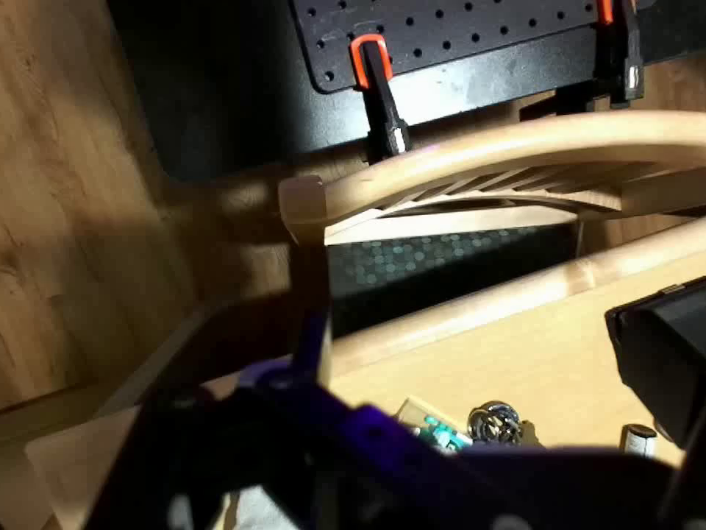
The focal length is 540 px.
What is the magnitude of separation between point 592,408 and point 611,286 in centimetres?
12.3

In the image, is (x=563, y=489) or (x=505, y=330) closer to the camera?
(x=563, y=489)

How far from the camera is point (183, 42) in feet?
1.49

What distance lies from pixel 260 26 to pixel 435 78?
0.509ft

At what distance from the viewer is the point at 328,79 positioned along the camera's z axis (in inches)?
18.31

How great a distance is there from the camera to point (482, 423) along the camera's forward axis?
0.52 metres

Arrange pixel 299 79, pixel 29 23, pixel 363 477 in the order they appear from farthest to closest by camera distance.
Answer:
1. pixel 29 23
2. pixel 299 79
3. pixel 363 477

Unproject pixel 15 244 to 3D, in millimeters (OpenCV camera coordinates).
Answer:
(-709, -42, 1165)

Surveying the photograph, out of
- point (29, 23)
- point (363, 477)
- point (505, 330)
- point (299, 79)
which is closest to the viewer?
point (363, 477)

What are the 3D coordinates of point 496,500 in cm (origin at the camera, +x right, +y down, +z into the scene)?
(2.0, 3.2, 7.3)

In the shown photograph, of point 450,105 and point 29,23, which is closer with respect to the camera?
point 450,105

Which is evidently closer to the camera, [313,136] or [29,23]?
[313,136]

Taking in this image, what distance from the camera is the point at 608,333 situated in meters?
0.52

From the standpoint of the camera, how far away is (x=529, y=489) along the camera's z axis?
0.282 feet

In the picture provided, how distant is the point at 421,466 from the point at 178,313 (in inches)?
47.41

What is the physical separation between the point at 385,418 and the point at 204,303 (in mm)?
1173

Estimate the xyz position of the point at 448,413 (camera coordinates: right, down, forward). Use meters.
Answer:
(0.092, 0.143, 0.515)

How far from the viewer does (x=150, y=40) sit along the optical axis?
45.1 centimetres

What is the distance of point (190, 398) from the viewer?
108 millimetres

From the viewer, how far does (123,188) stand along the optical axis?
1166 mm

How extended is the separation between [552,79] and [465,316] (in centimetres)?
22.9

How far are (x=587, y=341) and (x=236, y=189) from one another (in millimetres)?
859

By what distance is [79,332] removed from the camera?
3.962ft
